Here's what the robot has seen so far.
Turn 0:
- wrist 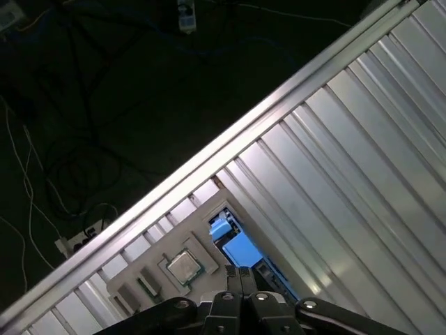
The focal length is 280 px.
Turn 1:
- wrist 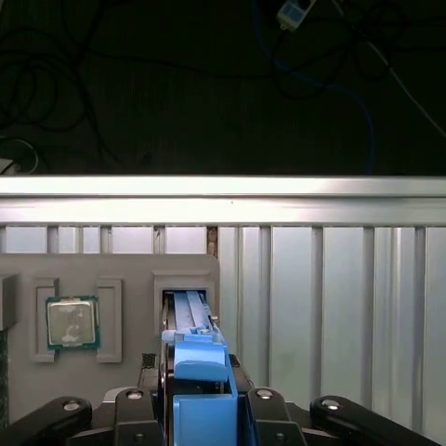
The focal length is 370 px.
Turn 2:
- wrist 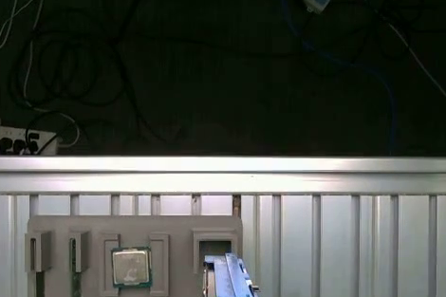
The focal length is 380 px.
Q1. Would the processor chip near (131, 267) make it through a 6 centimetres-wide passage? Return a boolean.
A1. true

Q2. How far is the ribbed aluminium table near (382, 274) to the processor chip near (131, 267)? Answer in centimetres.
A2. Straight line: 24.9 centimetres.

